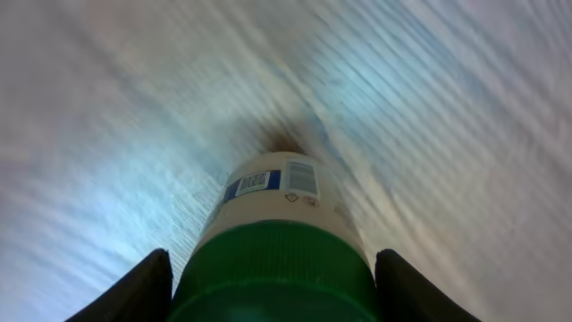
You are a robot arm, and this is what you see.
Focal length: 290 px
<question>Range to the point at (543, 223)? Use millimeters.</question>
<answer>It's 197 mm away.</answer>
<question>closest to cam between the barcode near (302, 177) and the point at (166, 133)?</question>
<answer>The barcode near (302, 177), it seems.</answer>
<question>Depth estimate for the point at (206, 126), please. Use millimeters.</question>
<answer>Estimated at 180 mm.</answer>
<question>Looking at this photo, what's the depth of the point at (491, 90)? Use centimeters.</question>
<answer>It's about 17.2 cm away.</answer>
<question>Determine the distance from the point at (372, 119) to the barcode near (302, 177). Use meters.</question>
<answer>My estimate is 0.085 m.</answer>
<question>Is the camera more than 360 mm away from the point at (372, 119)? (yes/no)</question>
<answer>No.</answer>
